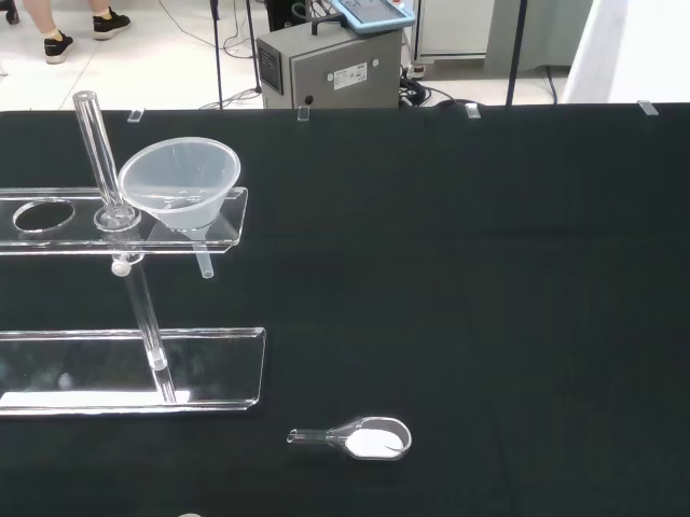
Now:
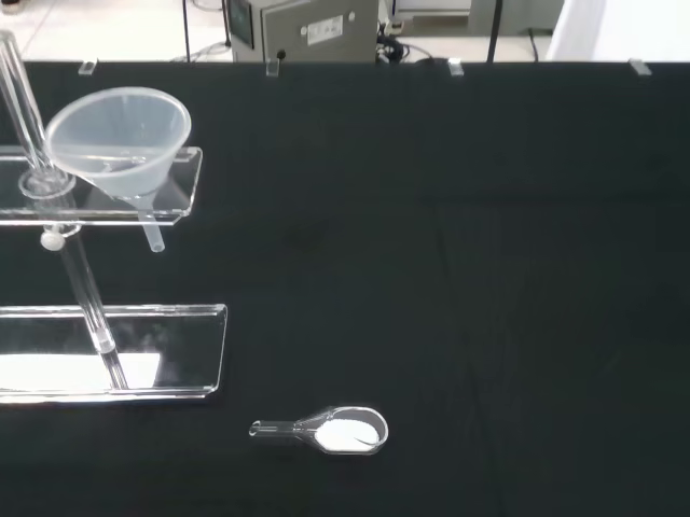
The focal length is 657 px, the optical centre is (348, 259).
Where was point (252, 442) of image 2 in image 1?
[290, 448]
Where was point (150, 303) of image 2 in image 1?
[198, 326]
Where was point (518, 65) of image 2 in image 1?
[535, 108]
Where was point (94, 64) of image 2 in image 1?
[141, 112]
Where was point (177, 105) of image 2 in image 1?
[229, 151]
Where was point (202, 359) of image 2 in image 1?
[243, 375]
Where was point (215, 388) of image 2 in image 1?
[255, 401]
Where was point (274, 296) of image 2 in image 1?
[307, 320]
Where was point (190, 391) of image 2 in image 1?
[233, 404]
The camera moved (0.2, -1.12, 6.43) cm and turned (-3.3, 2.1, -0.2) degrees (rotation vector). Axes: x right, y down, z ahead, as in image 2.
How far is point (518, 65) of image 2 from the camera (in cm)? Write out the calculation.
In image 1: (535, 108)
Lens distortion: small
Corrected for the turn = (535, 108) rotated by (3.3, -2.1, 0.2) degrees = (512, 70)
Disparity in x = 512 - 518 = -6 px, too small to triangulate
Estimated depth ~ 99.5 cm
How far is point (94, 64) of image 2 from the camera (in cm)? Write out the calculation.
In image 1: (141, 112)
Lens distortion: small
Corrected for the turn = (141, 112) rotated by (3.3, -2.1, 0.2) degrees = (111, 69)
Disparity in x = 111 - 94 = 17 px
Pixels from centre = 111 - 348 = -237 px
Depth = (focal length * move right - pixels from centre * move ahead) / disparity = (657 * 0.2 - (-237) * 6.43) / 17 = (131.4 - (-1523.91)) / 17 = 1655.31 / 17 = 97.4 cm
